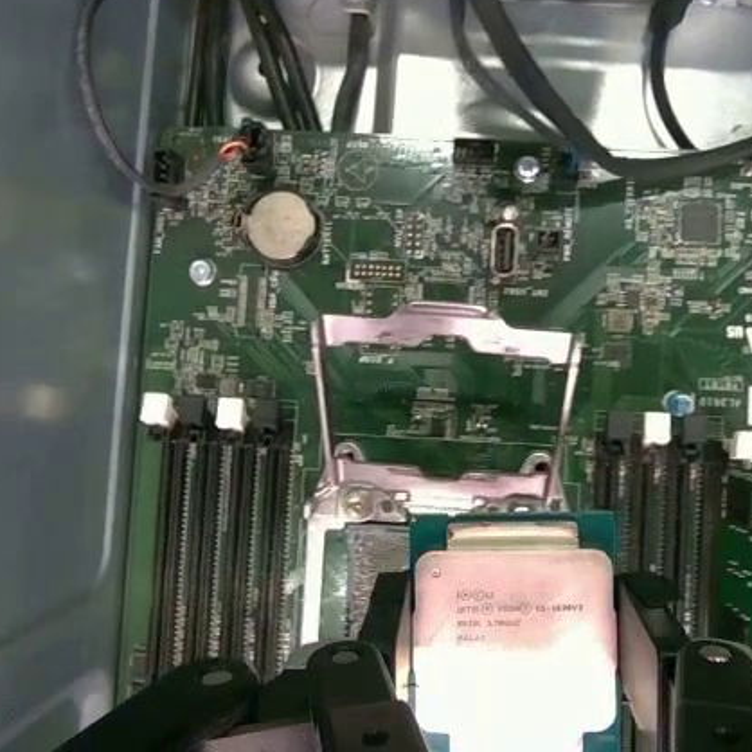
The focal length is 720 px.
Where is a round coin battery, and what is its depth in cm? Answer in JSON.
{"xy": [277, 225], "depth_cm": 20.6}
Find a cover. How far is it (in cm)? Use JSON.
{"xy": [439, 326], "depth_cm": 20.8}
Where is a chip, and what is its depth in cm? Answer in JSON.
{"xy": [520, 626], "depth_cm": 14.9}
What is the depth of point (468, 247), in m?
0.211
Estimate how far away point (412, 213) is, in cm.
21.2
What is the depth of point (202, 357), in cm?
21.0
